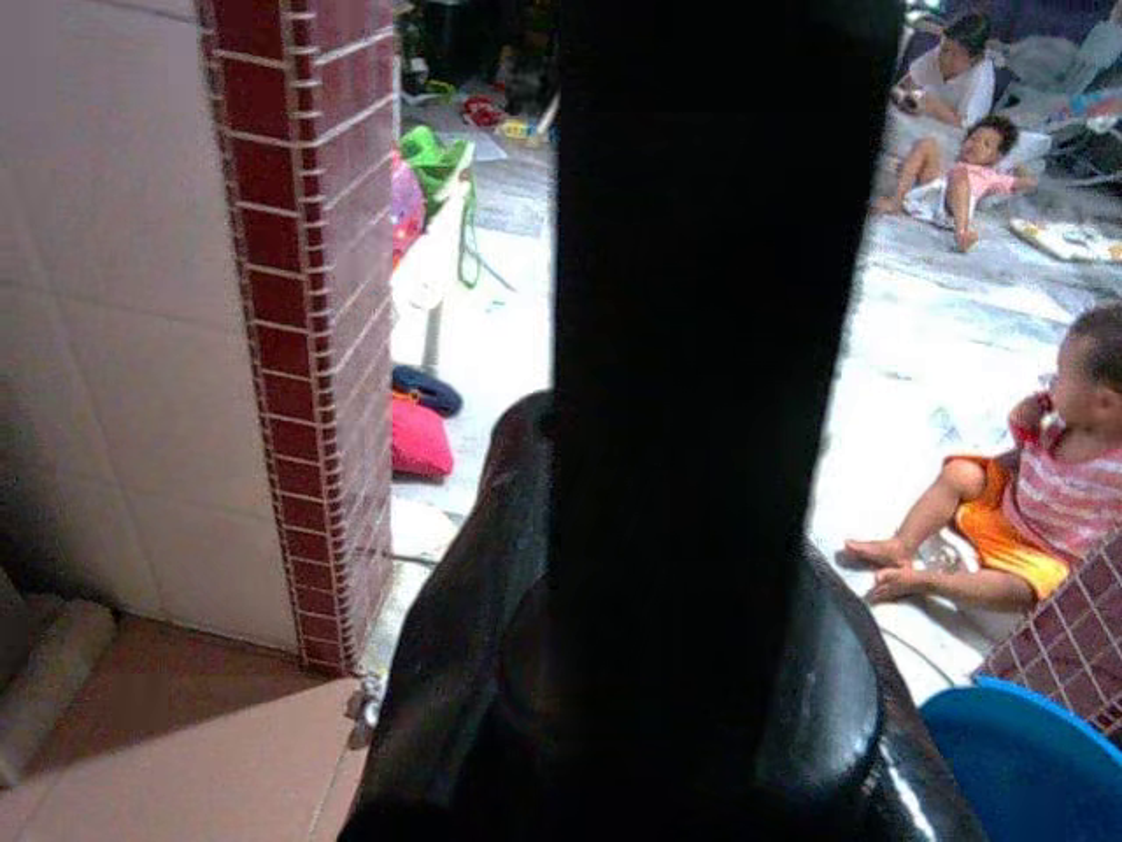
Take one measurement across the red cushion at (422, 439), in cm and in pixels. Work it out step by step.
Actual size ≈ 11.2 cm
Edge pixels: (422, 407), (422, 476)
Size in pixels = 476 - 407 = 69 px
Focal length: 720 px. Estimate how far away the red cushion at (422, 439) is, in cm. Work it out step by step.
Distance from the camera = focal length · actual size / size in pixels = 720 · 11.2 / 69 = 116.9 cm
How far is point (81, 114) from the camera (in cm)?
47.0
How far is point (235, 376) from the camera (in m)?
0.596
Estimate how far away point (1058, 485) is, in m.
1.031
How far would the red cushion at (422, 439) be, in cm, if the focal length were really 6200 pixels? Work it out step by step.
Distance from the camera = focal length · actual size / size in pixels = 6200 · 11.2 / 69 = 1006.4 cm
